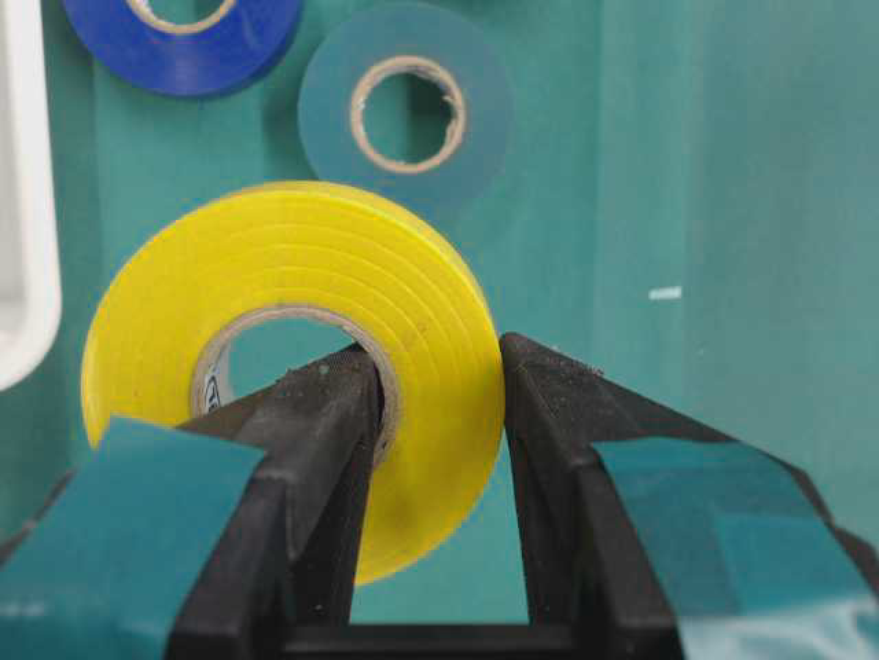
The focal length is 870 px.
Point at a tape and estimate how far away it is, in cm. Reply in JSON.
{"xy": [217, 54], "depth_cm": 27.6}
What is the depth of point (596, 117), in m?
0.303
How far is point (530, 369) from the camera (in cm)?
12.9
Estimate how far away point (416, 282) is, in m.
0.143
